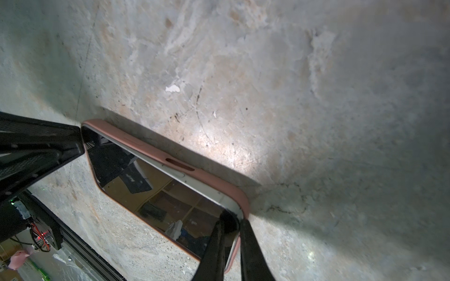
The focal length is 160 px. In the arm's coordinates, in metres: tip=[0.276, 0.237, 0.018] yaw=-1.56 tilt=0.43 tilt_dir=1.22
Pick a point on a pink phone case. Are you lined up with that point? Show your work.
Pink phone case: pixel (100, 125)
Going straight down, the gripper lands at: (238, 210)
Error right in the picture ≈ -0.114 m
Error up in the picture ≈ 0.047 m
Picture right, in the arm's axes = (cos(yaw), sin(yaw)) = (cos(-1.56), sin(-1.56)) = (0.011, -1.000)
Picture up, in the arm's axes = (-sin(yaw), cos(yaw)) = (1.000, 0.011)
Move = error right · picture right + error up · picture up = -0.114 · (0.011, -1.000) + 0.047 · (1.000, 0.011) = (0.046, 0.115) m
New position = tip + move = (0.276, 0.237) + (0.046, 0.115) = (0.322, 0.352) m
Length of the move = √(0.046² + 0.115²) = 0.124 m
Lined up (within 0.02 m)? 0.124 ≥ 0.02, so no
